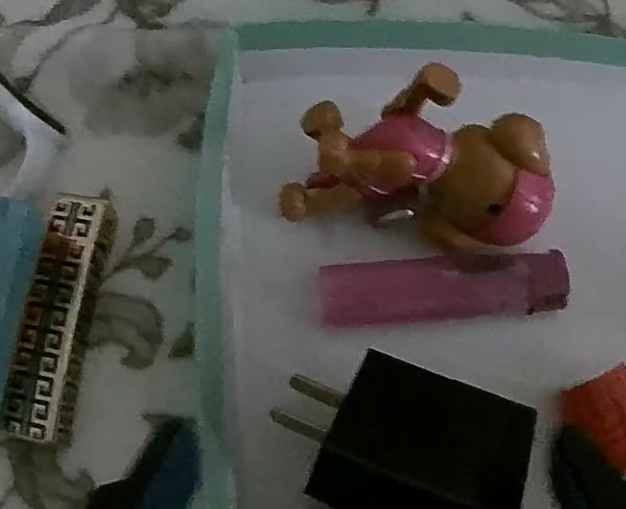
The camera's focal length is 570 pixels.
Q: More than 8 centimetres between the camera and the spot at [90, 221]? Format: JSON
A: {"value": true}
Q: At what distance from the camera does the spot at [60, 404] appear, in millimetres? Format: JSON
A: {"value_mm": 154}
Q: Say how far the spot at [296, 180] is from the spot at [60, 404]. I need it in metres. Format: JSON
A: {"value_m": 0.104}
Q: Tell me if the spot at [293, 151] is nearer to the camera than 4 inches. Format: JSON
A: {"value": false}
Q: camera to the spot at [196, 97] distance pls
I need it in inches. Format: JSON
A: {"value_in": 8.0}
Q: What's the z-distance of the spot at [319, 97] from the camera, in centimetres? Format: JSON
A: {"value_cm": 19.9}
